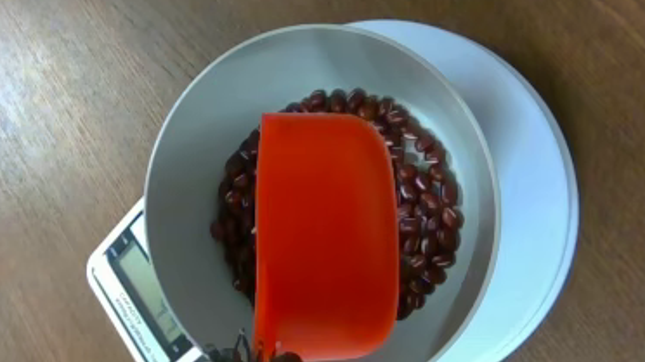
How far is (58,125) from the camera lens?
322 mm

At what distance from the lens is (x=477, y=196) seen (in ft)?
0.633

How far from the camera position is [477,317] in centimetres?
20.9

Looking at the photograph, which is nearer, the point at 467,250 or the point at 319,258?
the point at 319,258

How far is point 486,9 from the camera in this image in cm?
24.9

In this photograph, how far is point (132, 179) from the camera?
304 mm

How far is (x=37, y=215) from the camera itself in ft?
1.067

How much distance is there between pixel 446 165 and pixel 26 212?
25.6cm

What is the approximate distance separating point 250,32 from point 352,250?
0.200 metres

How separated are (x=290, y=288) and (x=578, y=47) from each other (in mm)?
186

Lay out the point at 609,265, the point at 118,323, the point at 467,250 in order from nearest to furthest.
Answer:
the point at 467,250 → the point at 609,265 → the point at 118,323

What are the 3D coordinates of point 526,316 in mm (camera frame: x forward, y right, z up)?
(206, 71, -47)

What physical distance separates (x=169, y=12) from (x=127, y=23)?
0.092 feet

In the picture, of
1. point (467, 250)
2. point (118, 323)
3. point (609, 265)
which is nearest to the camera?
point (467, 250)

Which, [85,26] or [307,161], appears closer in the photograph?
[307,161]

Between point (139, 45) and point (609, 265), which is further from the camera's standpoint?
point (139, 45)

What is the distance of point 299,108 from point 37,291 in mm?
212

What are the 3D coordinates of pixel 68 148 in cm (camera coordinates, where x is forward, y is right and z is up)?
(31.9, -15.0, 1.9)

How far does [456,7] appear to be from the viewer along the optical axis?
25.3 centimetres

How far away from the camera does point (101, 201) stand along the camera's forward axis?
310 mm

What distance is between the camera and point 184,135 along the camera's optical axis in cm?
20.6

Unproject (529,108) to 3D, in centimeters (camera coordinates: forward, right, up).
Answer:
(20.6, 7.3, 2.6)

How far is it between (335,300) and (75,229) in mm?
254
